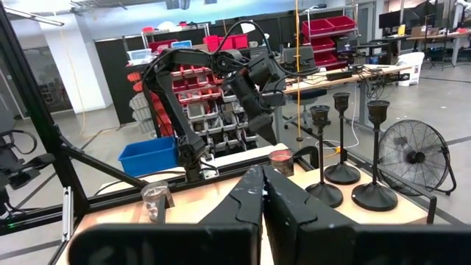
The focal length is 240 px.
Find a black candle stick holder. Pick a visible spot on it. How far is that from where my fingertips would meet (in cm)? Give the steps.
Where the fingertips would meet: at (260, 175), depth ≈ 10.9 cm
Black candle stick holder: at (373, 196), depth ≈ 39.0 cm
Forward = object depth - fingertip depth = 39.0 - 10.9 = 28.1 cm
Right of the fingertips ≈ 21.4 cm
Down from the fingertips ≈ 8.3 cm
Distance = sqrt(forward^2 + right^2 + down^2) = sqrt(28.1^2 + 21.4^2 + 8.3^2) = 36.3 cm
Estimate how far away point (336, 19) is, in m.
5.015
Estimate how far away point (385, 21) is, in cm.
472.8
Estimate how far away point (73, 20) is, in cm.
465.0
